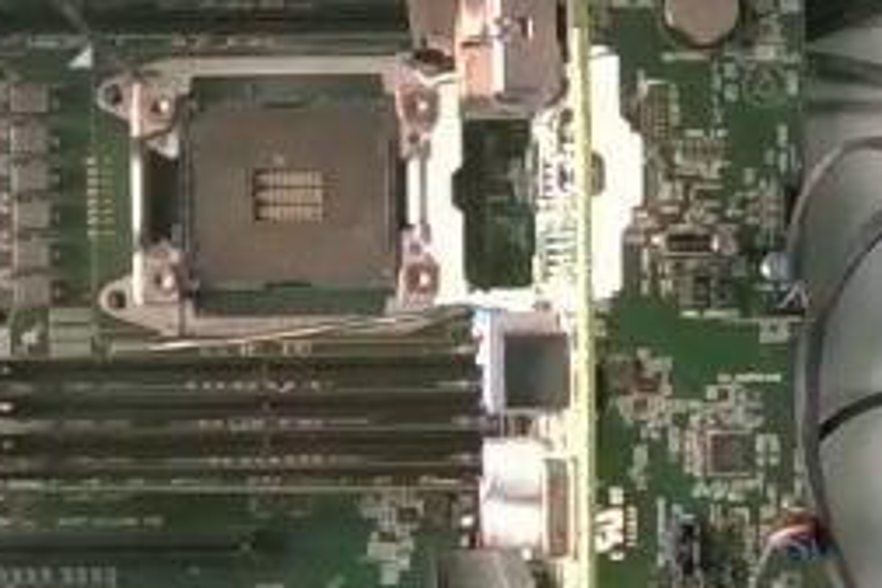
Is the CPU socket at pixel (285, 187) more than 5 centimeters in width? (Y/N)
Y.
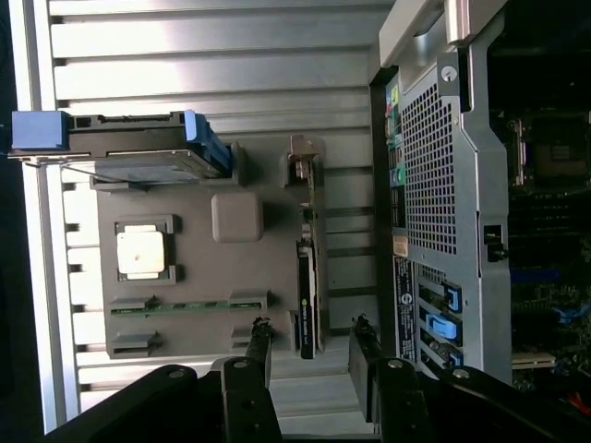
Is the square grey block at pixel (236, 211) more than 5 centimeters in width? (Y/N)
N.
